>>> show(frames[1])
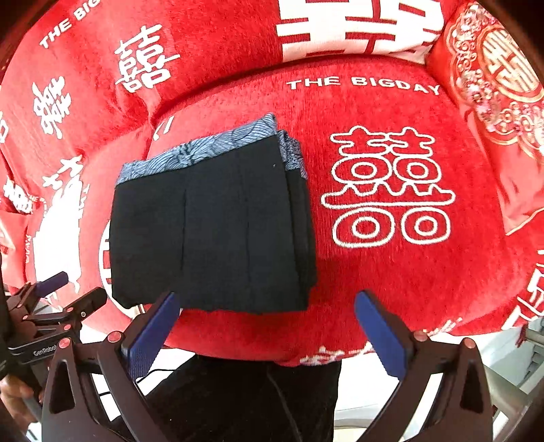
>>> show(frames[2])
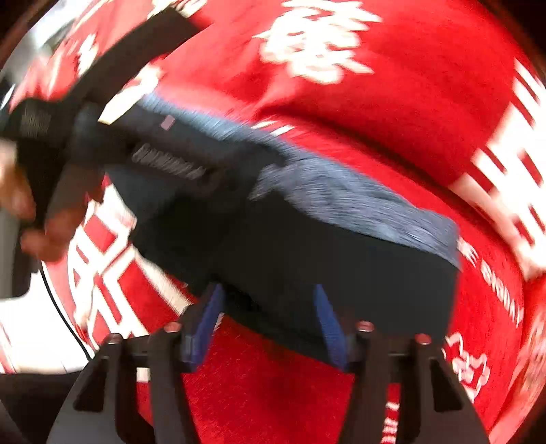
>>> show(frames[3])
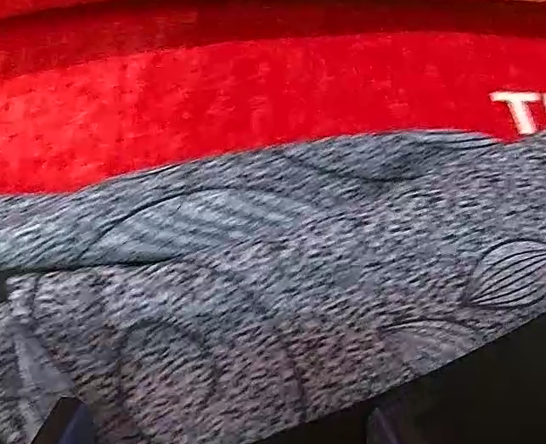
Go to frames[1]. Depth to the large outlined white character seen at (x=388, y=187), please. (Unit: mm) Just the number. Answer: 210
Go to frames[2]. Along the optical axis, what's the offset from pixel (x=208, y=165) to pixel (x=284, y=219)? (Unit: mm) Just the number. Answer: 97
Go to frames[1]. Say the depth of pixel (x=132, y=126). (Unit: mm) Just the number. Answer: 386
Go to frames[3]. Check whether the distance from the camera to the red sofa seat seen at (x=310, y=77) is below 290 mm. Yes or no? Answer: yes
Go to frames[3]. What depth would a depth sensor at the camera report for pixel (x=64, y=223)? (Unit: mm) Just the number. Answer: 152
